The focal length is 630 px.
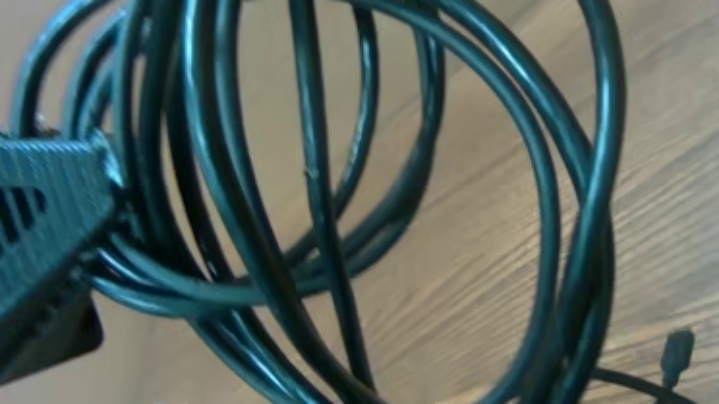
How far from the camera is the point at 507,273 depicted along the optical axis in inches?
21.00

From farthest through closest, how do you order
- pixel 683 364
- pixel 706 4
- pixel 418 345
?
pixel 418 345, pixel 706 4, pixel 683 364

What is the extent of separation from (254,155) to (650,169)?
0.544 m

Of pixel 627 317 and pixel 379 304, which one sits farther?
pixel 379 304

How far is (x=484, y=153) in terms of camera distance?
0.623m

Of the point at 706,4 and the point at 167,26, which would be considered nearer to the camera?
the point at 167,26

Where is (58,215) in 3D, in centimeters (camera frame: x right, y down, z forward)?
(-6.0, 0.3, 13.5)

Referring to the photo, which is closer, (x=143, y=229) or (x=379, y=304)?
(x=143, y=229)

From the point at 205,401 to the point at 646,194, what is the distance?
2.220 feet

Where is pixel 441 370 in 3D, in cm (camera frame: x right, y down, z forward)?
(7.5, 15.0, 55.2)

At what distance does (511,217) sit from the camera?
556 mm

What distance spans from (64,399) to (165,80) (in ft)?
3.420

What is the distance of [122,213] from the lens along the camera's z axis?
0.136 meters

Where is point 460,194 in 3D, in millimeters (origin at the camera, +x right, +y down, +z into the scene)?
(104, -8, 625)

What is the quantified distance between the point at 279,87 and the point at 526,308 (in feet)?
1.363

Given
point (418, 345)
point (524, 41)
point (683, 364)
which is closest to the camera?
point (683, 364)

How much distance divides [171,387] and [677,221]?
82.7cm

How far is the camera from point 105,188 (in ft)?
0.435

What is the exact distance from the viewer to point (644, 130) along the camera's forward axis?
47.3 cm

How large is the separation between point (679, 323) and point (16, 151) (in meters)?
0.389

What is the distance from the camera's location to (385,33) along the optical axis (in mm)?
696

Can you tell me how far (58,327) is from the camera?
160mm

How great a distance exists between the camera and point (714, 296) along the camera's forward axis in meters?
0.377
